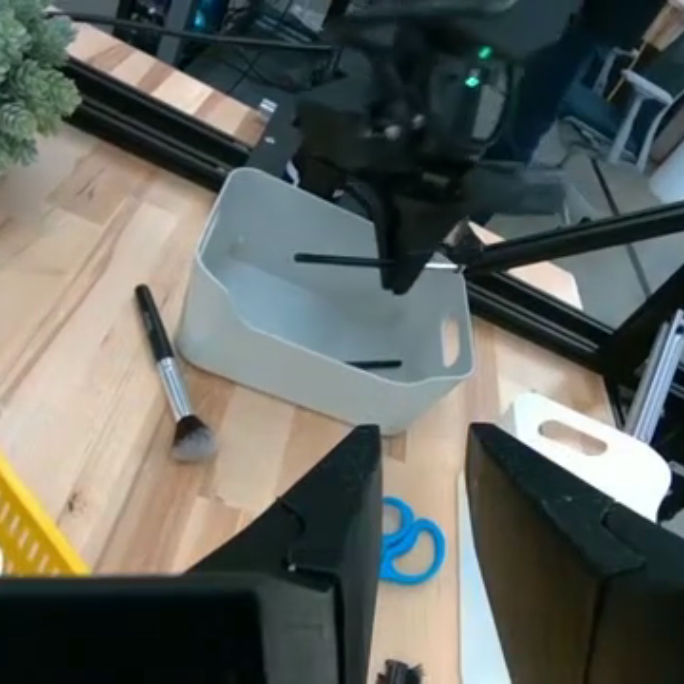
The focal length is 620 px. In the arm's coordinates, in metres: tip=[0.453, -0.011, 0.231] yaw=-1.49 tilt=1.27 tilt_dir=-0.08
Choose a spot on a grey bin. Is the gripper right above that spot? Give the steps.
Grey bin: pixel (318, 331)
Where the gripper would land: below the picture
Error right in the picture: about 0.043 m
Error up in the picture: about 0.312 m
Picture right, in the arm's axes = (cos(yaw), sin(yaw)) = (cos(-1.49), sin(-1.49)) = (0.081, -0.997)
Picture up, in the arm's axes = (-sin(yaw), cos(yaw)) = (0.997, 0.081)
Move = error right * picture right + error up * picture up = 0.043 * (0.081, -0.997) + 0.312 * (0.997, 0.081) = (0.315, -0.018) m
New position = tip + move = (0.453, -0.011) + (0.315, -0.018) = (0.768, -0.029) m
Distance to move = sqrt(0.315^2 + (-0.018)^2) = 0.316 m
Lined up (within 0.02 m)? 0.316 >= 0.02, so no
